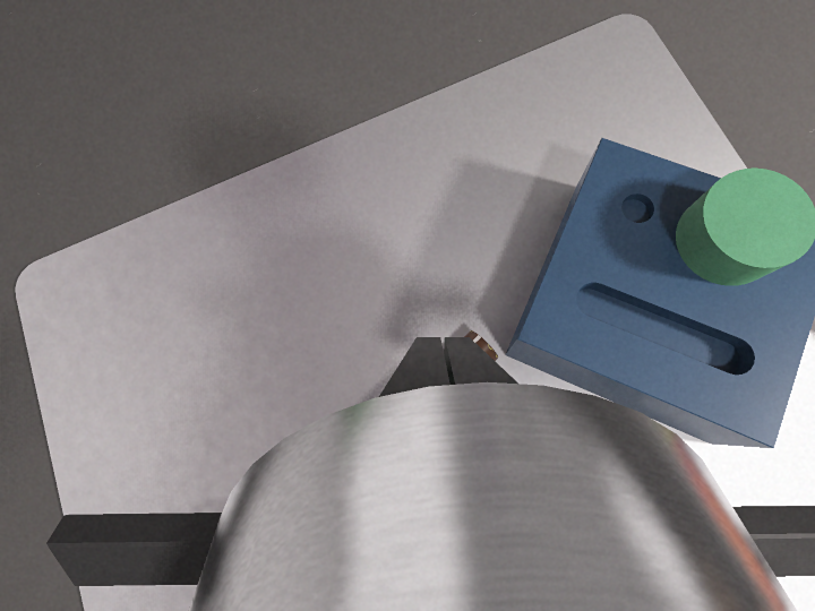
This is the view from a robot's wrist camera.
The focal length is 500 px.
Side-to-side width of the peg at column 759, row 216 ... 1.7 in
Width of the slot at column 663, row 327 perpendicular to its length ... 0.7 in
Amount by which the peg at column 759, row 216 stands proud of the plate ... 1.1 in
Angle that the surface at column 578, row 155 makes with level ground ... 0°
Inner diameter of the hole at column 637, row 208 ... 0.6 in
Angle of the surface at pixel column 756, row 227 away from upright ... 90°
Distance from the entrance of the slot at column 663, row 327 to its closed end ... 0.4 in
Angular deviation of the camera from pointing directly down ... 14°
